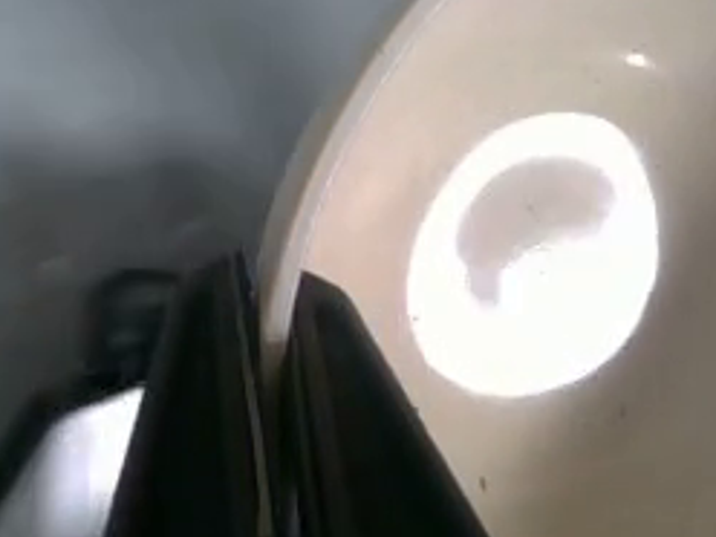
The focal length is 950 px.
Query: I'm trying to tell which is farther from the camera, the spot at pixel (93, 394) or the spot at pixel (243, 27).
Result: The spot at pixel (243, 27)
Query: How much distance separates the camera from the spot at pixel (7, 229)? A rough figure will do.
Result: 655 millimetres
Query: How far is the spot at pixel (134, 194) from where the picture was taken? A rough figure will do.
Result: 695 millimetres
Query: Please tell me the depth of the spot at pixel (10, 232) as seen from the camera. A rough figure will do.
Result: 656 millimetres
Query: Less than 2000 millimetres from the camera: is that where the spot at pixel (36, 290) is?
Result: Yes
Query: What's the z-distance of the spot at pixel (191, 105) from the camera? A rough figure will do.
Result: 711 millimetres
